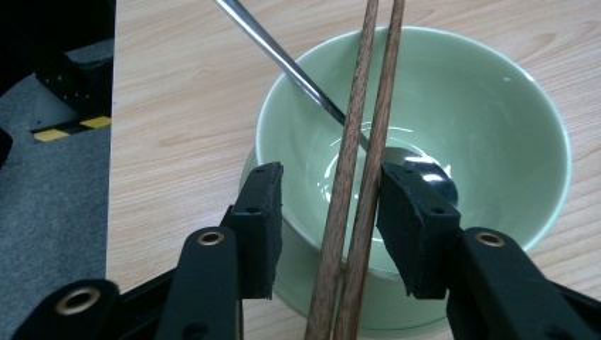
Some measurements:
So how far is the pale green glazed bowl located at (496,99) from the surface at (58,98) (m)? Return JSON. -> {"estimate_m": 1.410}
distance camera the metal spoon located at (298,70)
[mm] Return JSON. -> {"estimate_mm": 144}
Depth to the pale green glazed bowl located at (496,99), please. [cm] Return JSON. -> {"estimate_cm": 14.3}
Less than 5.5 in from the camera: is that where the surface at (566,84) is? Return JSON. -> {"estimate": false}
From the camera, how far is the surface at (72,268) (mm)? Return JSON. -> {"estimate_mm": 845}
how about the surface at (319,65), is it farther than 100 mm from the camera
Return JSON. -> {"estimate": true}
